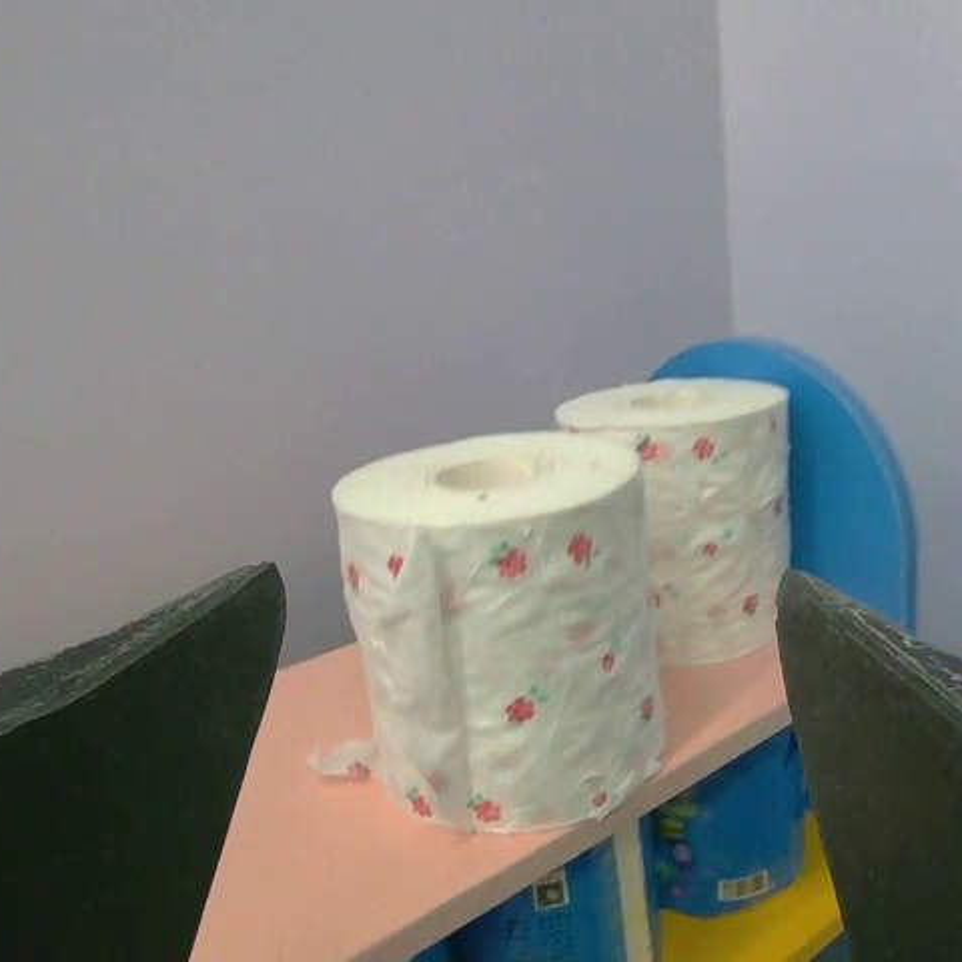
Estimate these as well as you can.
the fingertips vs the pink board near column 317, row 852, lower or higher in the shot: higher
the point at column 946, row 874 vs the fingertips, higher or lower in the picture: lower
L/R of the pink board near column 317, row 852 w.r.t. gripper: left
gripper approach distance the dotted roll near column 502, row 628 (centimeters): 5.7
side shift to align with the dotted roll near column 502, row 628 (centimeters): 1.3 to the left
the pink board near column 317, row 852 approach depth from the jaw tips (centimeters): 0.8
